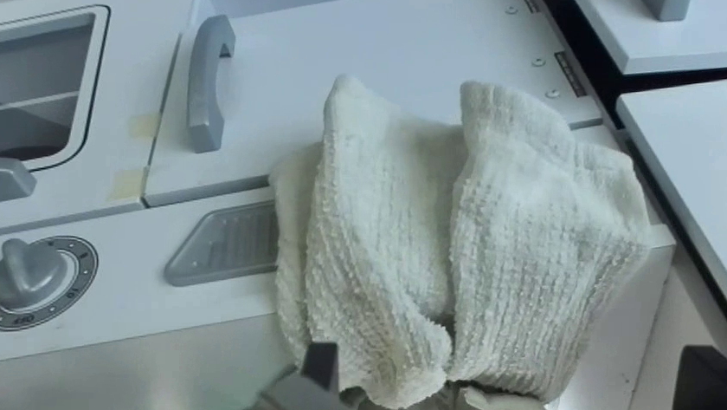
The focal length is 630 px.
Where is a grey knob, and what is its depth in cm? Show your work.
Location: (27, 279)
Edges: (13, 311), (44, 245)
Size in the image = √((44 - 13)² + (311 - 245)²) = 73 px
Physical size ≈ 3.5 cm
Depth = focal length · physical size / size in the image = 630 · 3.5 / 73 = 30.2 cm
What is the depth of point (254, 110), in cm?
35.9
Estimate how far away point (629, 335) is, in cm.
29.9
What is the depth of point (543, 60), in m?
0.35
